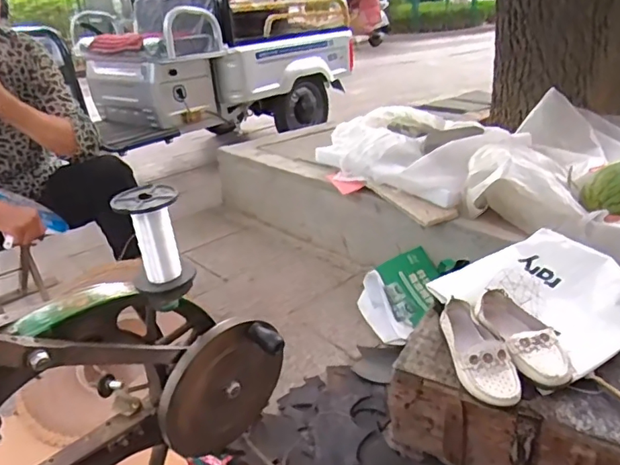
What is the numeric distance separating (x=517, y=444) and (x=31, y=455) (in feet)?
2.853

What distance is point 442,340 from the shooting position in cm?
95.4

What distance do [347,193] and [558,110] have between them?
0.620m

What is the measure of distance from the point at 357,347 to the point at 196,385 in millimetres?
742

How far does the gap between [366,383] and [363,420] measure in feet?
0.369

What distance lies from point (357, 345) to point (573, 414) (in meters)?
0.573

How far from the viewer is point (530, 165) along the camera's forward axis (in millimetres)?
1090

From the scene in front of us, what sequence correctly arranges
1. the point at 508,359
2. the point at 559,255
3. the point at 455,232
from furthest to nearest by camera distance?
1. the point at 455,232
2. the point at 559,255
3. the point at 508,359

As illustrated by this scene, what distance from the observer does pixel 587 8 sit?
1380 mm

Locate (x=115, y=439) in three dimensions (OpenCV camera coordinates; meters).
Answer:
(-0.198, 0.210, 0.535)

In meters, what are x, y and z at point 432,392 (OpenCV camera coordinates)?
(0.218, 0.282, 0.899)

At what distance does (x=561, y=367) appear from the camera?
78.3cm

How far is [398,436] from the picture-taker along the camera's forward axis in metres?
0.994

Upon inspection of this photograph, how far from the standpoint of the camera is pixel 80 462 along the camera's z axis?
1.686 feet

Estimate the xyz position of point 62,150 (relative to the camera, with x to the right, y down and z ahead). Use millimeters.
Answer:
(-562, -188, 1206)

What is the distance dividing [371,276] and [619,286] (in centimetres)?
59.8

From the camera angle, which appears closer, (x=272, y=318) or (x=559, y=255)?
(x=559, y=255)

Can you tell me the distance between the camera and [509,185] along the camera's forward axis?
3.551ft

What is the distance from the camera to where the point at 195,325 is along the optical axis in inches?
23.03

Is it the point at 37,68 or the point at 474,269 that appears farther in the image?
the point at 37,68

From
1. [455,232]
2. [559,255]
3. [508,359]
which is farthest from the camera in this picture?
[455,232]

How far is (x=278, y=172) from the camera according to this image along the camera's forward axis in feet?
5.696
